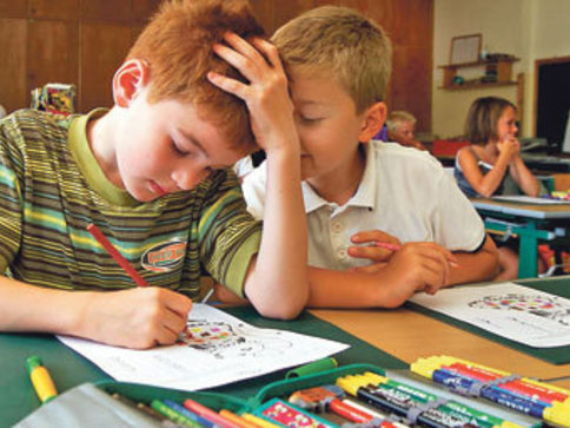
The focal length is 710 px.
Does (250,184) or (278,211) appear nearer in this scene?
(278,211)

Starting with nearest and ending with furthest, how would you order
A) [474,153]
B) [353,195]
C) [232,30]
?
[232,30] → [353,195] → [474,153]

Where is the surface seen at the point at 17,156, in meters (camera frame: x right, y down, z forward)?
(-0.39, -0.08, 1.04)

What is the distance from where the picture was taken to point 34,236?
1.04 metres

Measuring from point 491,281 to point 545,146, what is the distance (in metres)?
5.65

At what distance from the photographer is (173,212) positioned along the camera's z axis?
44.9 inches

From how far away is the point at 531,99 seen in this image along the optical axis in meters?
7.59

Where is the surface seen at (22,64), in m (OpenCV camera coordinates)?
(-2.45, -1.40, 6.64)

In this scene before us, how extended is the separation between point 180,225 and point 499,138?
3.25m

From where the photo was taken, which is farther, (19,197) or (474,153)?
(474,153)

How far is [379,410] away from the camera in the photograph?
63 cm

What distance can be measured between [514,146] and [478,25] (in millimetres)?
4804

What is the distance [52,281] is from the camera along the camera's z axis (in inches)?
41.9

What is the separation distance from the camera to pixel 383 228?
1.41 meters

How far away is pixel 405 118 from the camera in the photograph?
22.1 ft

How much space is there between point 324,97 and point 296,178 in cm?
17

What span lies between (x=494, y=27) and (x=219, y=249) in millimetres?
7645

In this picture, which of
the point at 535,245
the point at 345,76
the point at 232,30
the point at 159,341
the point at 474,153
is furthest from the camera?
the point at 474,153

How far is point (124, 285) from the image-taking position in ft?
3.66

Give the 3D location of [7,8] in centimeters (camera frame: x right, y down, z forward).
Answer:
(-257, -190, 658)

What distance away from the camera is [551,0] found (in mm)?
7464

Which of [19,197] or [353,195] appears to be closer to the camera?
[19,197]

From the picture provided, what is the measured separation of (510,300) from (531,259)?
6.53 feet
